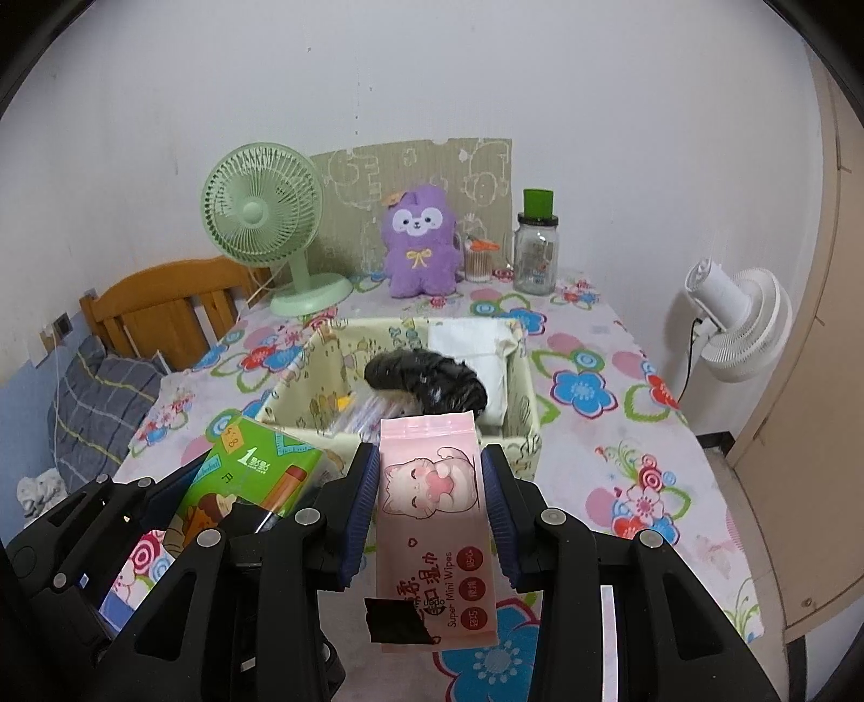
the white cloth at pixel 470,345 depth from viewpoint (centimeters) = 28.0
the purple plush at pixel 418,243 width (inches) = 5.0
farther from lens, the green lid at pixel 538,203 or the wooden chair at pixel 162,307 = wooden chair
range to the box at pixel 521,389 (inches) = 9.4
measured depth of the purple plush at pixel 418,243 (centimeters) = 56.2
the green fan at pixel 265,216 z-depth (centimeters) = 43.4
